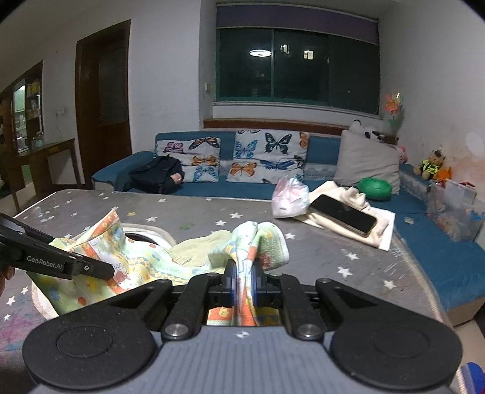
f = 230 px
If x were measured leftward from the right edge, which of the phone and the image centre would have the higher x, the centre or the object?
Answer: The centre.
If you had to point to where the phone isn't, would you point right or left of centre?
Answer: Left.
